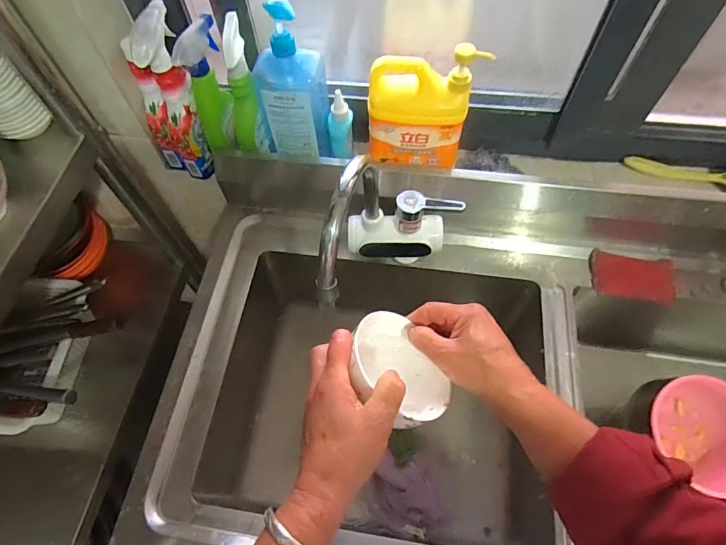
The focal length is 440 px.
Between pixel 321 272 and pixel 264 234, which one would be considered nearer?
pixel 321 272

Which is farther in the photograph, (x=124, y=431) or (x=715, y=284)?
(x=124, y=431)

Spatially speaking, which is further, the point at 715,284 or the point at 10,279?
the point at 715,284

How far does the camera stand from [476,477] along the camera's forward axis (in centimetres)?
78.5

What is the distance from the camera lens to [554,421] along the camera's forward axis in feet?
1.16

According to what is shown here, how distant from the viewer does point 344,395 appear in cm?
36.2

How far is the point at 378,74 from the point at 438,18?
0.609 ft

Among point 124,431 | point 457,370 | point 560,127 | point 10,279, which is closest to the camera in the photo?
point 457,370

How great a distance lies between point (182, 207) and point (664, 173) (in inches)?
36.41

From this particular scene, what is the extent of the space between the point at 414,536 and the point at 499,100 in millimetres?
759

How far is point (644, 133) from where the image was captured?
75.0 cm

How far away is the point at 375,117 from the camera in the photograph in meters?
0.66

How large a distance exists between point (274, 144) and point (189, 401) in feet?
1.48

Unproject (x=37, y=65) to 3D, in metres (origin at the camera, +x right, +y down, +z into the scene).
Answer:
(-0.438, -0.278, 0.573)

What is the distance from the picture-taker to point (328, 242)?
47.8 centimetres

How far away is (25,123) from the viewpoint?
2.049ft

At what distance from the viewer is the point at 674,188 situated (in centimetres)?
77.8

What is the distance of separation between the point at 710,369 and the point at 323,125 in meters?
0.92

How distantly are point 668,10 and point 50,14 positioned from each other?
84.7 centimetres

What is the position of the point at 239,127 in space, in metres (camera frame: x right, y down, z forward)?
(-0.206, -0.240, 0.715)

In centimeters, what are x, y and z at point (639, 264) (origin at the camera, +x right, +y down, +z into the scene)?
(45.6, -1.2, 73.2)

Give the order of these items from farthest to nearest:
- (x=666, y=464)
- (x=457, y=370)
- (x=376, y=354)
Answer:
(x=376, y=354) > (x=457, y=370) > (x=666, y=464)

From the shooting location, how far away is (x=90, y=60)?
612mm
